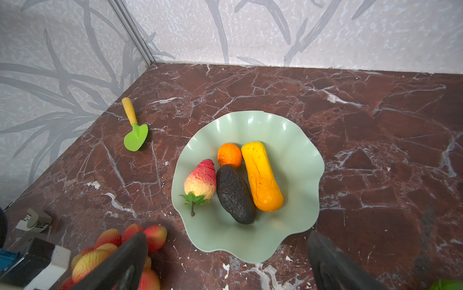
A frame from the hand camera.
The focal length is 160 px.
- How wide should I open the fingers to get around the dark avocado @ column 234, row 193?
- Best guess: 0.049m.
- Roughly how far is the green shovel @ column 134, row 139 from the dark avocado @ column 234, row 193 in the actual scene?
- That's roughly 0.338m.
